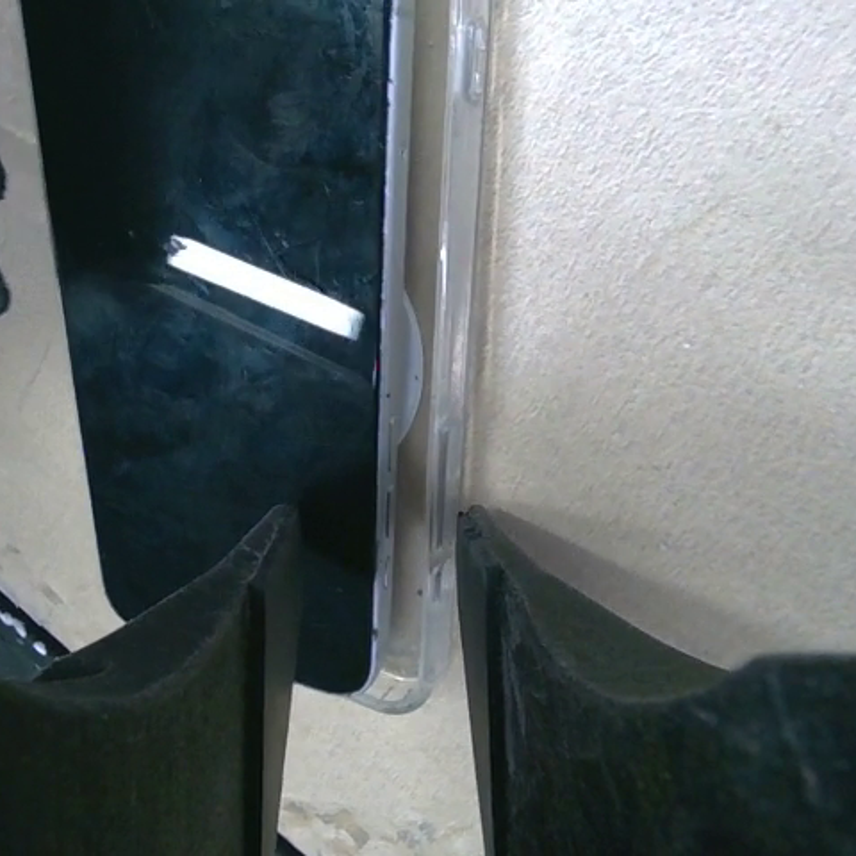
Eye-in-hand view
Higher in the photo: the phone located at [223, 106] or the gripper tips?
The phone located at [223, 106].

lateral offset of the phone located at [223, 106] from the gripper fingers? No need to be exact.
Left 3 cm.

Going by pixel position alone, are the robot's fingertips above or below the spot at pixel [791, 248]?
Below.

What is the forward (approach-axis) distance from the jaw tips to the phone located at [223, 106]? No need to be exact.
5 cm.

